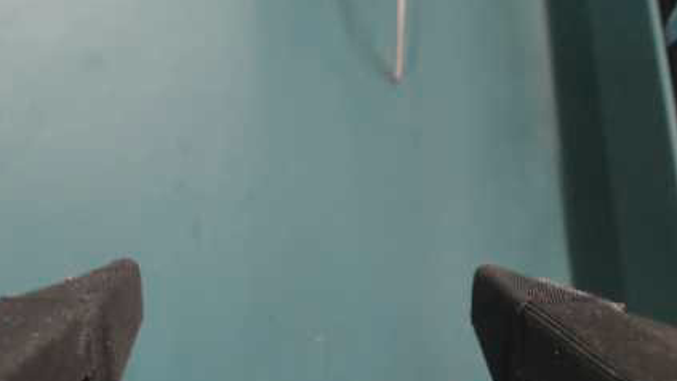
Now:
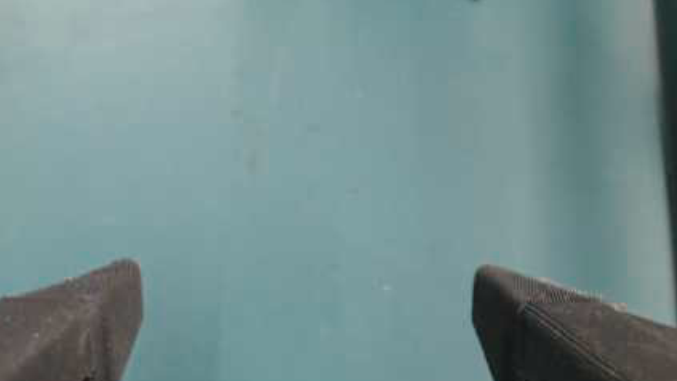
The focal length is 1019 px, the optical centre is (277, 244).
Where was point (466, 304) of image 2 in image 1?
[390, 353]
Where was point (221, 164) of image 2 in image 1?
[167, 233]
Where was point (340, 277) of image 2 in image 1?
[276, 332]
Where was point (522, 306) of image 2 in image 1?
on the gripper
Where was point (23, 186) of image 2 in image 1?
out of view
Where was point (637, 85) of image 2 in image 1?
[540, 153]
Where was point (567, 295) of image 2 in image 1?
on the gripper
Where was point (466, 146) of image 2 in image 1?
[388, 211]
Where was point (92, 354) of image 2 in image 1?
on the gripper
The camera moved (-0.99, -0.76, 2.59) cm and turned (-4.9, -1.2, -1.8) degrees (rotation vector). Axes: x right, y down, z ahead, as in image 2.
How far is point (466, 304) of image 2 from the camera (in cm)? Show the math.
In image 1: (390, 353)
Lens distortion: small
Without the rotation = (390, 353) rotated by (4.9, 1.2, 1.8) degrees = (409, 269)
Shift in x = 409 − 466 = -57 px
Pixels from centre = 409 − 277 = 132 px
Depth = (focal length × move right − pixels from centre × move ahead) ÷ shift = (1019 × (-0.99) − 132 × 2.59) ÷ (-57) = (-1008.81 − 341.88) ÷ (-57) = -1350.69 ÷ (-57) = 23.7 cm
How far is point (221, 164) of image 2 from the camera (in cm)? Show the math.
In image 1: (167, 233)
Lens distortion: small
Without the rotation = (167, 233) rotated by (4.9, 1.2, 1.8) degrees = (190, 143)
Shift in x = 190 − 221 = -31 px
Pixels from centre = 190 − 277 = -87 px
Depth = (focal length × move right − pixels from centre × move ahead) ÷ shift = (1019 × (-0.99) − (-87) × 2.59) ÷ (-31) = (-1008.81 − (-225.33)) ÷ (-31) = -783.48 ÷ (-31) = 25.3 cm
